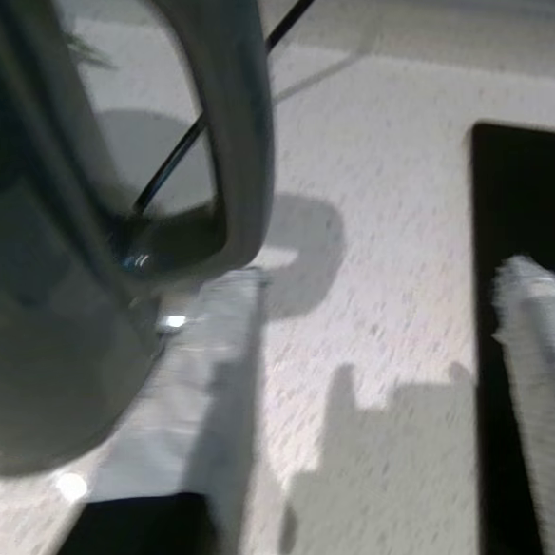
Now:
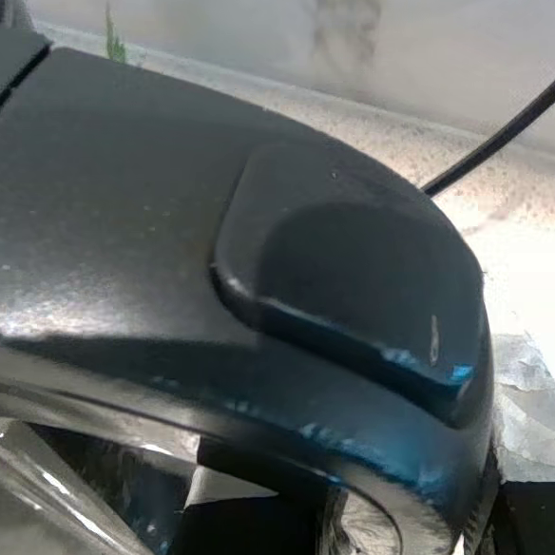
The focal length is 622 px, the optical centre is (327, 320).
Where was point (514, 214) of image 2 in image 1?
[373, 46]
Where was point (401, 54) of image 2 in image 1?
out of view
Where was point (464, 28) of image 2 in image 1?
out of view
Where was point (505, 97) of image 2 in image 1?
out of view
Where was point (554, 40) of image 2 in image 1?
out of view
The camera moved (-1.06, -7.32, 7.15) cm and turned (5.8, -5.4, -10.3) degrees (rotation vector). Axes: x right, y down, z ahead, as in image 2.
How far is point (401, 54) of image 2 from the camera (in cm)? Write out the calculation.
Match in image 1: out of view, so can't triangulate
Depth by eye ≈ 32.3 cm
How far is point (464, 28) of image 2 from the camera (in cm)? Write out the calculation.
Match in image 1: out of view, so can't triangulate
Depth by eye ≈ 30.2 cm
